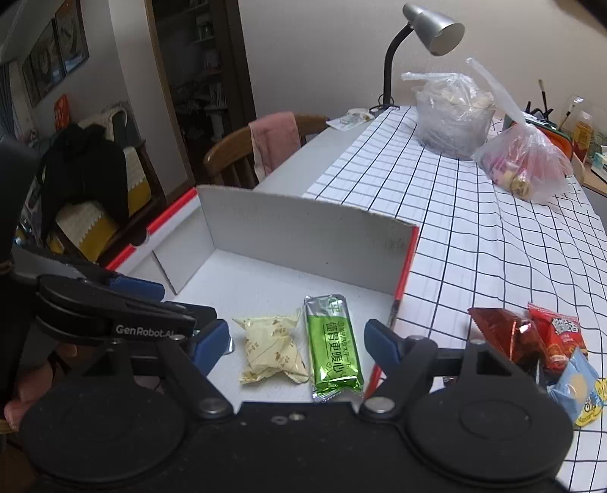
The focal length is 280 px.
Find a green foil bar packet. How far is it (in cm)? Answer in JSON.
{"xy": [334, 357], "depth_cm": 25.4}
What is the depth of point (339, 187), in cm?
51.2
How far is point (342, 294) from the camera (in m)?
0.33
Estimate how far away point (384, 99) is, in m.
0.79
